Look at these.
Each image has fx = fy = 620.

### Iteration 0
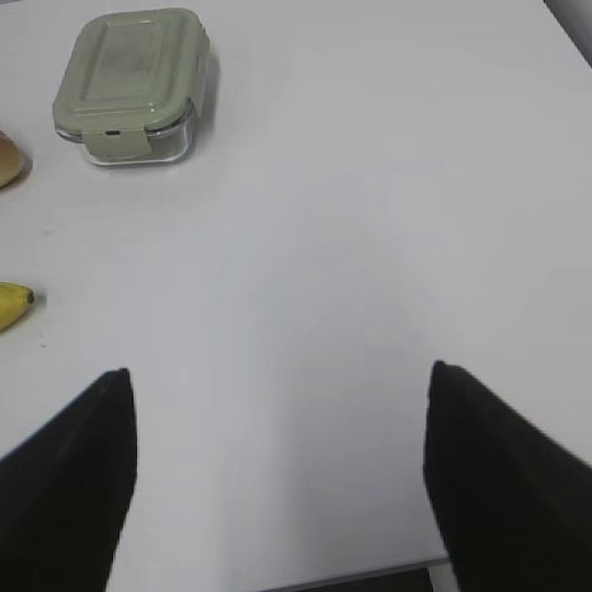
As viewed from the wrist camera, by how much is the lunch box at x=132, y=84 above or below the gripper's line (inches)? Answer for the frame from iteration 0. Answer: up by 0.6

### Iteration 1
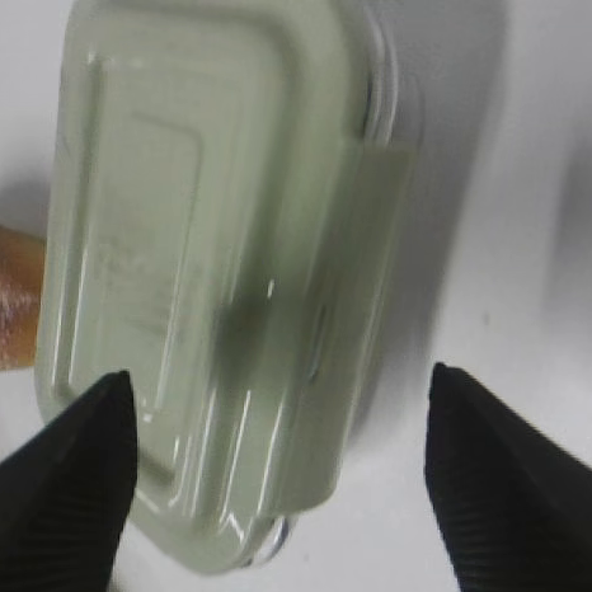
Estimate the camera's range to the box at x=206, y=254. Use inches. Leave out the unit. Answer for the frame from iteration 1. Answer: 6.0

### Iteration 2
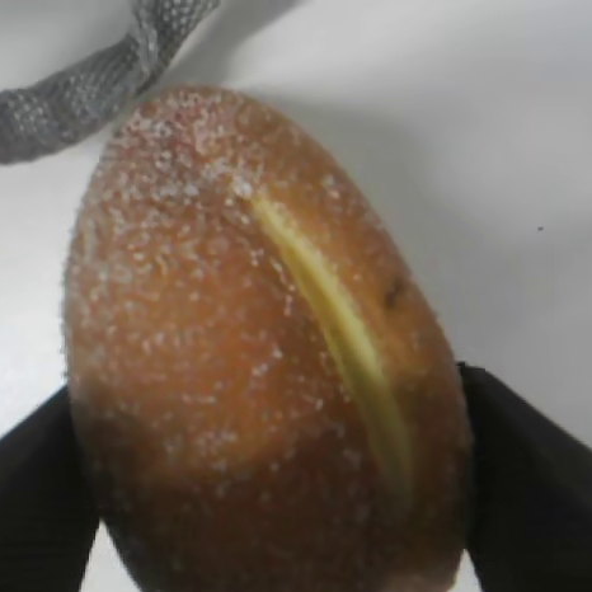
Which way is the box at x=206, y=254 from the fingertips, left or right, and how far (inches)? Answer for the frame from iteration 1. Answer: left by 0.7
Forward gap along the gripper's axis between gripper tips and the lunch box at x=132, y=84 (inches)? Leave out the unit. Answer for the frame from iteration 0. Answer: 14.6
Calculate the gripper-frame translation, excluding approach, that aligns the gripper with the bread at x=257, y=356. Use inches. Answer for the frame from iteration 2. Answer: left by 0.1; up by 1.1
